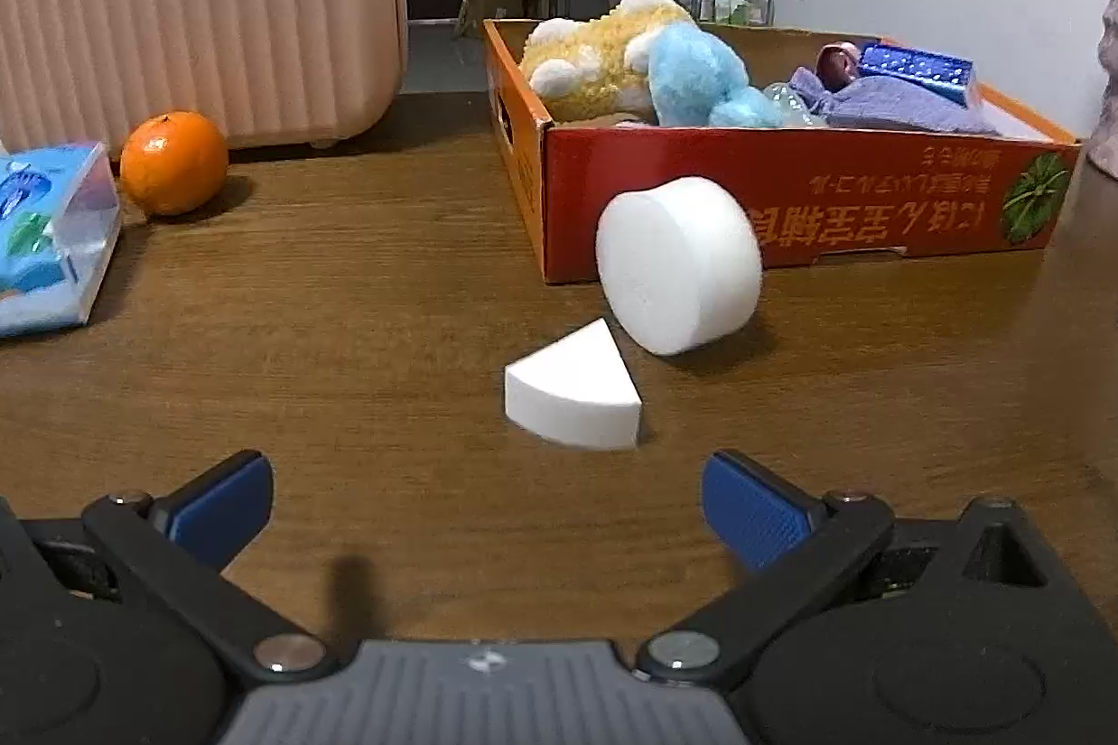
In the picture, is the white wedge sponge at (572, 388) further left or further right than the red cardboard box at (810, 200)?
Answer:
Left.
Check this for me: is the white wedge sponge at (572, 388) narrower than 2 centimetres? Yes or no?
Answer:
No.
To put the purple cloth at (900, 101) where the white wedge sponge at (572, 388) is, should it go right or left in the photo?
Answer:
Left.
